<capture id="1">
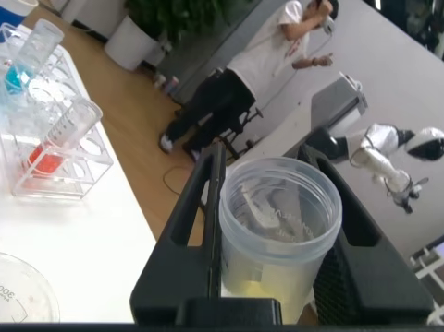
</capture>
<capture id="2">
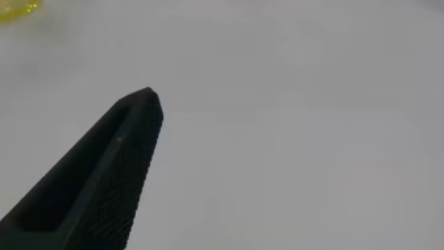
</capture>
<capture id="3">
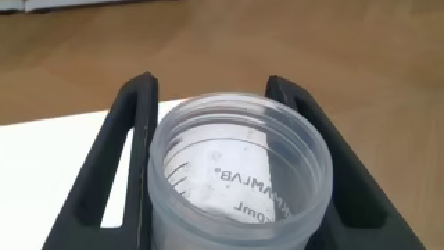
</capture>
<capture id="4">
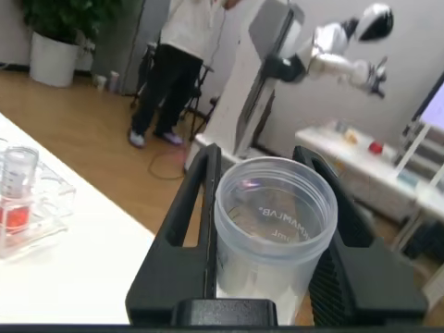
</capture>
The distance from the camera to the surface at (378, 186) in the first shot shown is 2.81 metres.
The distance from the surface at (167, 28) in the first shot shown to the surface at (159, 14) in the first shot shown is 0.25 metres.
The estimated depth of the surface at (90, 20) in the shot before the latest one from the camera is 1.51 metres.
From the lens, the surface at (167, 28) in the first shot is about 2.84 metres away.
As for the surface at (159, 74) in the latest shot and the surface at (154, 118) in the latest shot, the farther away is the surface at (154, 118) in the latest shot.
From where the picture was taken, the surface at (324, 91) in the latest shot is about 2.97 metres away.
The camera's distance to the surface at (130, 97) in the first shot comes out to 2.67 metres.
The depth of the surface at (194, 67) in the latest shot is 2.25 metres.
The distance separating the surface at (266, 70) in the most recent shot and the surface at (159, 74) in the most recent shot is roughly 0.76 metres.
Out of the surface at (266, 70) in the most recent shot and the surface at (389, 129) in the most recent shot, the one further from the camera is the surface at (389, 129) in the most recent shot.
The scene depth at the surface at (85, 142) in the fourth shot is 2.15 metres.
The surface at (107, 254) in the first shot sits 0.37 metres from the camera.
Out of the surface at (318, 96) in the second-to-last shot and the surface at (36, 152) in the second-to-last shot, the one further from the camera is the surface at (318, 96) in the second-to-last shot.
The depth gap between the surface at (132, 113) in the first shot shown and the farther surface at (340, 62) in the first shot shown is 0.71 metres.
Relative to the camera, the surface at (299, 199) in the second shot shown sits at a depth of 0.27 metres.
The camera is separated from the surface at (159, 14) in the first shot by 2.59 metres.
